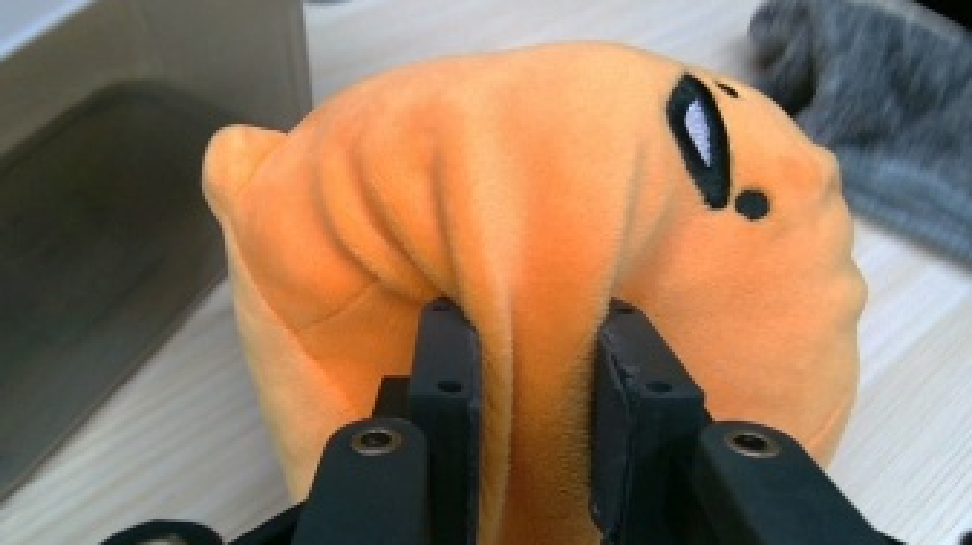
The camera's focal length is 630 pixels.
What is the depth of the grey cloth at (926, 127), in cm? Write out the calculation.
Real size: about 8.3 cm
Endpoints: (895, 228), (956, 32)
Size in pixels = sqrt((956 - 895)^2 + (228 - 32)^2) = 205 px
Distance from the camera = focal length * real size / size in pixels = 630 * 8.3 / 205 = 25.5 cm
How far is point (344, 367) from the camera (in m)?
0.117
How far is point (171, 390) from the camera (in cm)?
21.1
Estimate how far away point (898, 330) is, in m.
0.234
